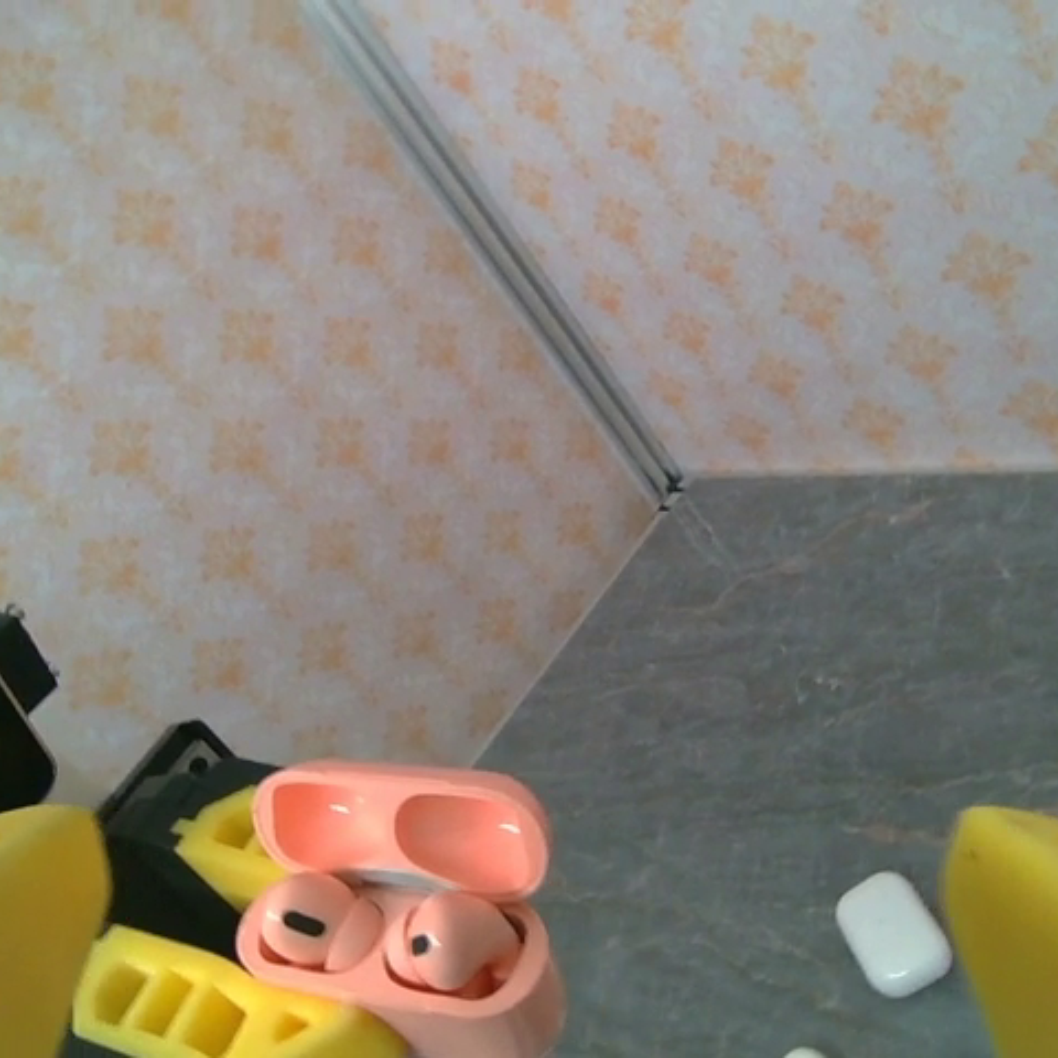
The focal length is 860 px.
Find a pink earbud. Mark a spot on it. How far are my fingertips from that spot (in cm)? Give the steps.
Where the fingertips would meet: pixel (525, 845), depth ≈ 9.3 cm
Pink earbud: pixel (320, 926), depth ≈ 15.2 cm
Forward = object depth - fingertip depth = 15.2 - 9.3 = 5.9 cm
Right of the fingertips ≈ -3.6 cm
Down from the fingertips ≈ 3.6 cm
Straight-line distance = sqrt(forward^2 + right^2 + down^2) = sqrt(5.9^2 + (-3.6)^2 + 3.6^2) = 7.8 cm
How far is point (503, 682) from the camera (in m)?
0.91
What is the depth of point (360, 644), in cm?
81.9
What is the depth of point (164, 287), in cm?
71.2
